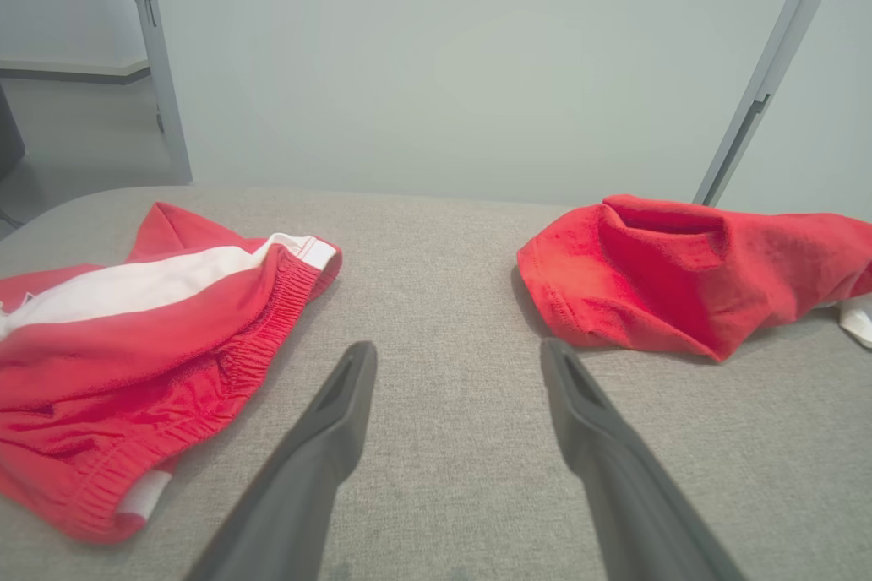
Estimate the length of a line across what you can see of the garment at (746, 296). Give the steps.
Real size: about 7.8 cm
Edge pixels: (742, 341), (754, 215)
Size in pixels = sqrt((754 - 742)^2 + (341 - 215)^2) = 127 px
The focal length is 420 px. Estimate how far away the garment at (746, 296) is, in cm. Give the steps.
Depth = focal length * real size / size in pixels = 420 * 7.8 / 127 = 25.8 cm
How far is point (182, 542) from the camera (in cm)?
15.4
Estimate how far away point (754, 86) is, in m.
0.733
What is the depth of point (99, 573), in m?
0.142
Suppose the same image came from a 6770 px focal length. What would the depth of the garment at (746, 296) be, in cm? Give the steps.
Depth = focal length * real size / size in pixels = 6770 * 7.8 / 127 = 415.8 cm
